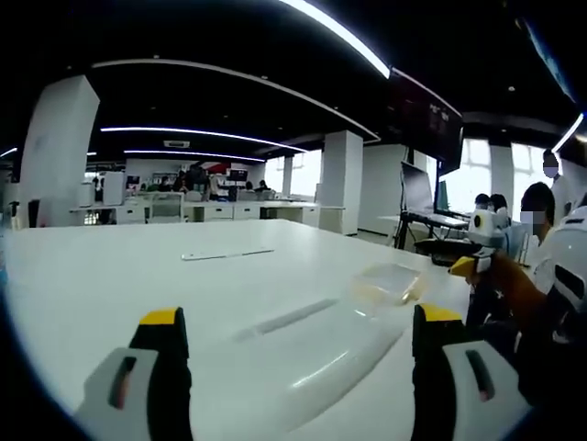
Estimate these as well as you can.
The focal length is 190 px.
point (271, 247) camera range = 67 centimeters
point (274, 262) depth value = 53 centimeters
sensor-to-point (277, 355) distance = 19 centimeters
